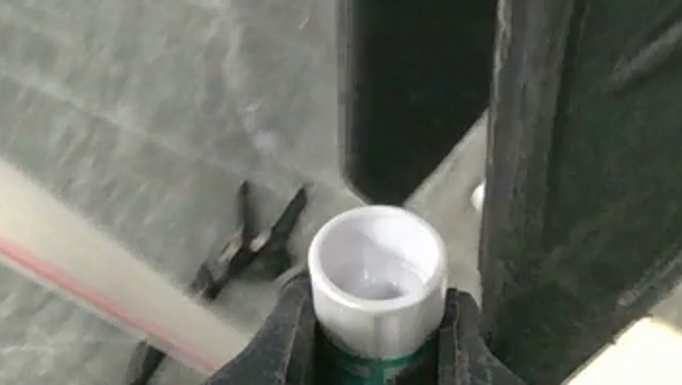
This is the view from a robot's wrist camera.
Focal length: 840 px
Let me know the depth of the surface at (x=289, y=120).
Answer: As far as I can tell, the surface at (x=289, y=120) is 61.6 cm from the camera.
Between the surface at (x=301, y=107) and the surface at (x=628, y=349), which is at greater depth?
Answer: Seen from the camera, of the surface at (x=301, y=107) and the surface at (x=628, y=349) the further one is the surface at (x=301, y=107).
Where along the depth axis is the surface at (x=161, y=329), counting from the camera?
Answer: From where the picture was taken, the surface at (x=161, y=329) is about 34.3 cm away.
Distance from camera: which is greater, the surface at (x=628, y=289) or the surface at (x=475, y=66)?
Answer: Between the surface at (x=475, y=66) and the surface at (x=628, y=289), the one that lies farther from the camera is the surface at (x=475, y=66).
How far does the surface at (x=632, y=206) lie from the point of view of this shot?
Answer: The distance from the camera to the surface at (x=632, y=206) is 8.6 cm.
